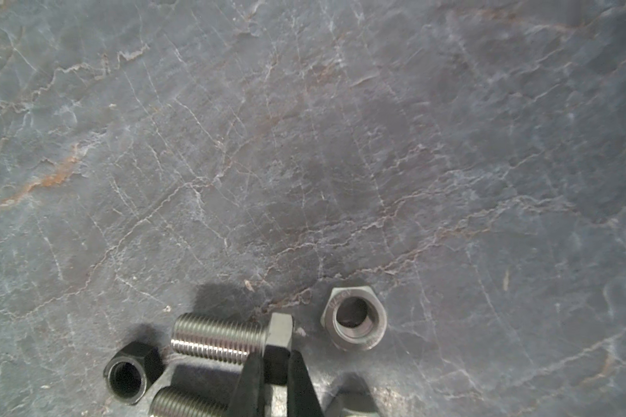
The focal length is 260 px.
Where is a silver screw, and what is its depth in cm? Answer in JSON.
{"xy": [182, 415], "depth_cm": 10.9}
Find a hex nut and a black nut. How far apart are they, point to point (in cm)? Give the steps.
Hex nut: at (355, 316), depth: about 11.2 cm
Black nut: at (133, 370), depth: about 12.0 cm
Difference in the image plane: about 10.3 cm
Depth difference = 12.0 - 11.2 = 0.8 cm
Total distance = sqrt(difference in the image plane^2 + depth difference^2) = sqrt(10.3^2 + 0.8^2) = 10.3 cm
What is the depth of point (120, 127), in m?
0.125
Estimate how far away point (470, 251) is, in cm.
10.7
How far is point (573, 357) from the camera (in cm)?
10.3
